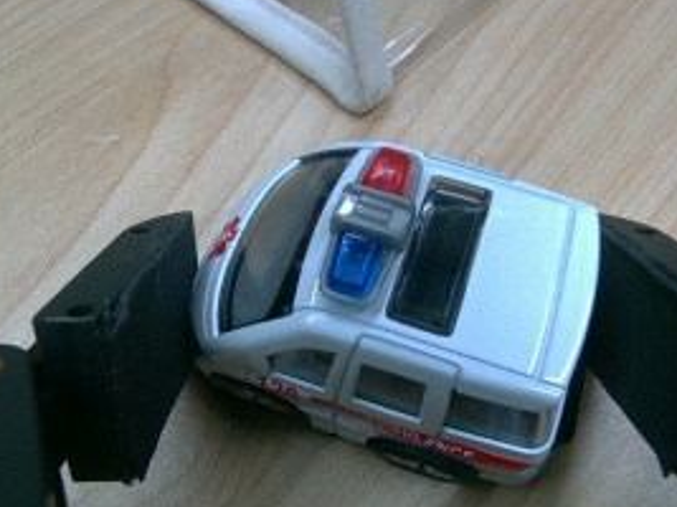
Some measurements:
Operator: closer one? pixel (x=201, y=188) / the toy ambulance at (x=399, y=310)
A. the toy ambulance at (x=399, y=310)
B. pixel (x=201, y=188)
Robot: A
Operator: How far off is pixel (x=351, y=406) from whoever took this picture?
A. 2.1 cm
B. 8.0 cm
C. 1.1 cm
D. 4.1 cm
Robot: B
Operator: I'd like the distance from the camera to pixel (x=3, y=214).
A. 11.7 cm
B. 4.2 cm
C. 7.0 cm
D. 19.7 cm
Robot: A
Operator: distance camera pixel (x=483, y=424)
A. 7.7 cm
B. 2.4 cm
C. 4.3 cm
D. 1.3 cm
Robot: A
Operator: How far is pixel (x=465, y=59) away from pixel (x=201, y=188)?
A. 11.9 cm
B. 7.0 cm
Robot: B
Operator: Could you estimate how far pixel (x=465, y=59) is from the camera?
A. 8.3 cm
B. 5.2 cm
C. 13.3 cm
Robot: C
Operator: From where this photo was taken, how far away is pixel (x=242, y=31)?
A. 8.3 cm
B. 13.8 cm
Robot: B
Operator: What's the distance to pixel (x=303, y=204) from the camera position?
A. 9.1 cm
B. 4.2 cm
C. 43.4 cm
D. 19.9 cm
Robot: A
